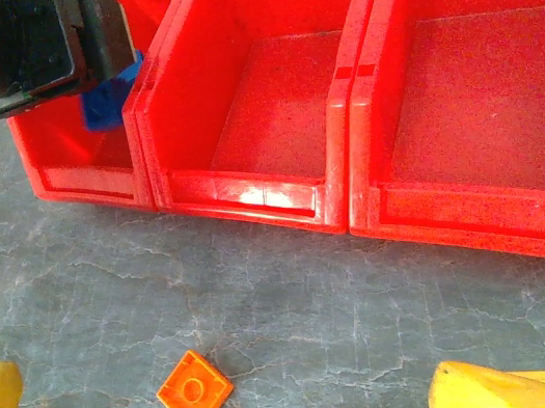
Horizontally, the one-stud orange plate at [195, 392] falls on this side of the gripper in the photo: left
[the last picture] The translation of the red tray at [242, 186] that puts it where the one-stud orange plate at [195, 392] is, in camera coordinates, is 2.6 centimetres left, 11.4 centimetres down and 0.2 centimetres back.
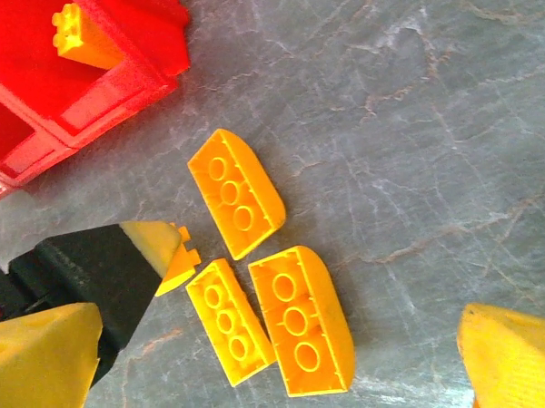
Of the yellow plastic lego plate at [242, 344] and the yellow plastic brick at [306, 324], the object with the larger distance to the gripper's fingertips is the yellow plastic lego plate.
